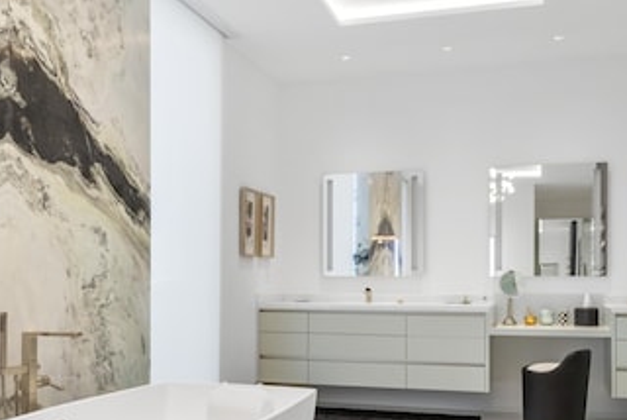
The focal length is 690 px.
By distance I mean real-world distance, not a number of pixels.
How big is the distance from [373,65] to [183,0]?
1.86 m

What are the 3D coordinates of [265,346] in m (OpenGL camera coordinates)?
(-0.40, -1.15, -5.72)

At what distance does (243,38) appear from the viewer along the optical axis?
213 inches

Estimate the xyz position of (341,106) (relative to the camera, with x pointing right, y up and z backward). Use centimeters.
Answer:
(26, 91, -640)

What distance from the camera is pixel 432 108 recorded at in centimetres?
616

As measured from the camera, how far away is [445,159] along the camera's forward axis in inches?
239

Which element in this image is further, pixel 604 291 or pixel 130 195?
pixel 604 291

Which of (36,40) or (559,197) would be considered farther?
(559,197)

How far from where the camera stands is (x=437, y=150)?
610 centimetres

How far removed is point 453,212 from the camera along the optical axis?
5.98m

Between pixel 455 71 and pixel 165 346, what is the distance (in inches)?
137

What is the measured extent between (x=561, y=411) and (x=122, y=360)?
3125mm

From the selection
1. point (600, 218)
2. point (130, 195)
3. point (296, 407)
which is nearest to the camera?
point (296, 407)

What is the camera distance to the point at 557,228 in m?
5.69

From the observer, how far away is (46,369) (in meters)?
3.12

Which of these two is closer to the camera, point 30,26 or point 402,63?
point 30,26

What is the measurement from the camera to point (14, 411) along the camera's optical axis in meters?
2.91

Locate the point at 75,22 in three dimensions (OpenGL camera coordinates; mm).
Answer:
(-1156, 895, -3502)

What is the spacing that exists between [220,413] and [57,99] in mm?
1679

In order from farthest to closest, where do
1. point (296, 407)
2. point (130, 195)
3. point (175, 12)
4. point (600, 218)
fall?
1. point (600, 218)
2. point (175, 12)
3. point (130, 195)
4. point (296, 407)

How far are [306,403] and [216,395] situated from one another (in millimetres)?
684

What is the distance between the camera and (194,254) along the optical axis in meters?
4.84

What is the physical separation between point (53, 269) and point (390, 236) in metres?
3.44
